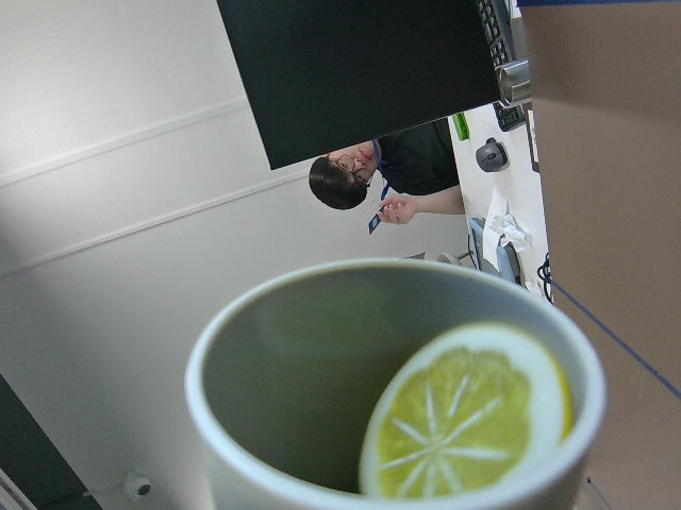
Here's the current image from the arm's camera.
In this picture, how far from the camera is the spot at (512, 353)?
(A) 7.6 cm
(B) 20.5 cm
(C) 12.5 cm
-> (C) 12.5 cm
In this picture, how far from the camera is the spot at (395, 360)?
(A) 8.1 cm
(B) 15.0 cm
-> (B) 15.0 cm
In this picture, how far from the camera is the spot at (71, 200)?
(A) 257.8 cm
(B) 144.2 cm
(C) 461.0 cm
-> (A) 257.8 cm
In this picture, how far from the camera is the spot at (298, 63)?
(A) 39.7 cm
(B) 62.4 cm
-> (B) 62.4 cm
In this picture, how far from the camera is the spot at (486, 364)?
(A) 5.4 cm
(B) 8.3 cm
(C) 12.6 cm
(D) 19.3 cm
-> (C) 12.6 cm
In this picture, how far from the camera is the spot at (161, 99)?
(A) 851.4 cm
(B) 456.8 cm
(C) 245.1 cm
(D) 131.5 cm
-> (C) 245.1 cm
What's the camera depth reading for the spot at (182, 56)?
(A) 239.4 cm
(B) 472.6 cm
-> (A) 239.4 cm
